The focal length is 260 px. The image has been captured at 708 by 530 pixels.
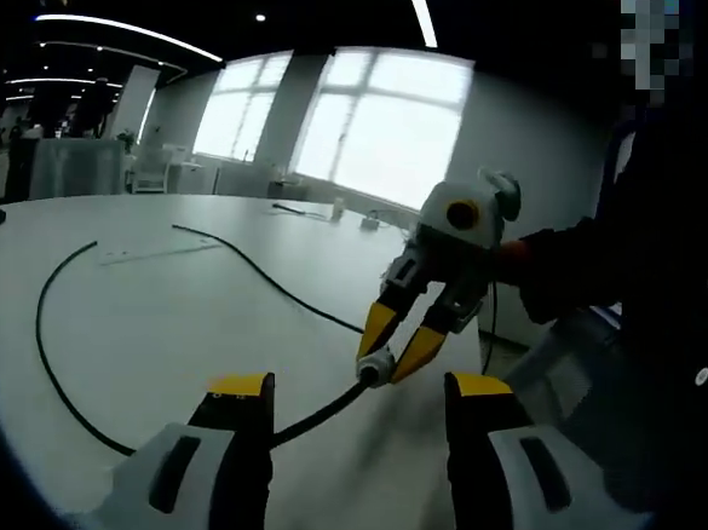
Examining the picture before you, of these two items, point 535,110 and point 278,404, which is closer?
point 278,404

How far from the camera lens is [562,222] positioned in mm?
1799

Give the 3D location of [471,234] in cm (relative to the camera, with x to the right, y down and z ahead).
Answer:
(10.1, -2.6, 20.3)

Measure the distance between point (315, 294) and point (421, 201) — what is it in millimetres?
2186

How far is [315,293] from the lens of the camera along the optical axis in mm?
457

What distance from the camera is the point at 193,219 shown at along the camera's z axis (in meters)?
0.641

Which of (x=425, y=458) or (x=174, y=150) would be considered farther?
(x=174, y=150)

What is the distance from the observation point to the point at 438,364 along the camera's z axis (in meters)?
0.340

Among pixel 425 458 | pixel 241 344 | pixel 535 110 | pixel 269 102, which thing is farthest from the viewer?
pixel 269 102

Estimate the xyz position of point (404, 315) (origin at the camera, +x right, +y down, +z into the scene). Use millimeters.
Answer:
(43, 43, 212)

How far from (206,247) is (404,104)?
2579 millimetres

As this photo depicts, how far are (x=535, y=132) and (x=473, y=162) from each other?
768 millimetres

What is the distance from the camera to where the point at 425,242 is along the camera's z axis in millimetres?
239

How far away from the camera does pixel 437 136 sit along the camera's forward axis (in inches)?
87.08

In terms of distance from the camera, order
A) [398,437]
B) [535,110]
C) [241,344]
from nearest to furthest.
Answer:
[398,437] → [241,344] → [535,110]

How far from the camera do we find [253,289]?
0.396 meters

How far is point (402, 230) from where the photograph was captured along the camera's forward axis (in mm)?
1816

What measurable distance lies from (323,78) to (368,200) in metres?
1.754

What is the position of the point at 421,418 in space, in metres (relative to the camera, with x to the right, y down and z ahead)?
(0.072, 0.164, 0.232)

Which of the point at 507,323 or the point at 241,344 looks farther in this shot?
the point at 507,323

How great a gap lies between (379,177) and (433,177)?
56.4 cm

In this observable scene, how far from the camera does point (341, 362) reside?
29.4 centimetres

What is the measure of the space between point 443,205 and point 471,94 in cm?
265.4
